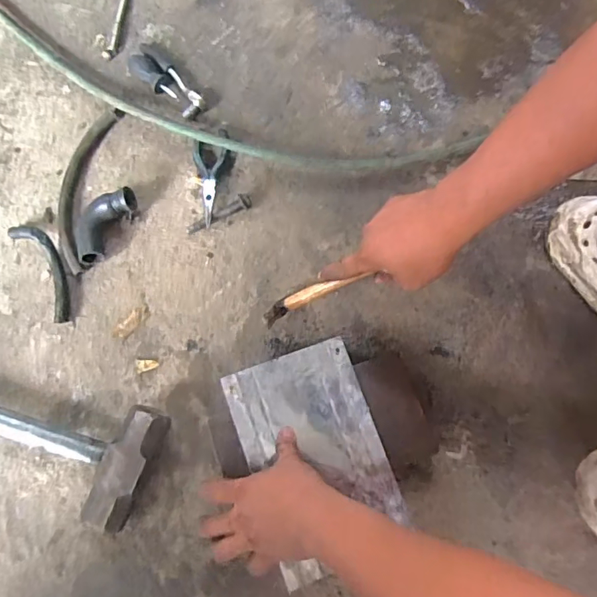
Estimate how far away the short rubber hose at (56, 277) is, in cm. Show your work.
Opposite edges: (18, 225), (69, 321)
Actual size ≈ 15.4 cm
Apparent size = √((69 − 18)² + (321 − 225)²) = 109 px
Focal length ≈ 490 px
Depth = focal length × actual size ÷ apparent size = 490 × 15.4 ÷ 109 = 69.2 cm
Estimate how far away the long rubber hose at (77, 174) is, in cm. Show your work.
Opposite edges: (117, 109), (73, 275)
Actual size ≈ 25.3 cm
Apparent size = √((117 − 73)² + (275 − 109)²) = 172 px
Depth = focal length × actual size ÷ apparent size = 490 × 25.3 ÷ 172 = 72.1 cm
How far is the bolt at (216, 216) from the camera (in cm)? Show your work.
Opposite edges: (188, 227), (251, 199)
Actual size ≈ 9.9 cm
Apparent size = √((251 − 188)² + (227 − 199)²) = 69 px
Depth = focal length × actual size ÷ apparent size = 490 × 9.9 ÷ 69 = 70.3 cm
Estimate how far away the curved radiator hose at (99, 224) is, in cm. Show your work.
Opposite edges: (133, 190), (78, 259)
Actual size ≈ 12.7 cm
Apparent size = √((133 − 78)² + (259 − 190)²) = 88 px
Depth = focal length × actual size ÷ apparent size = 490 × 12.7 ÷ 88 = 70.7 cm
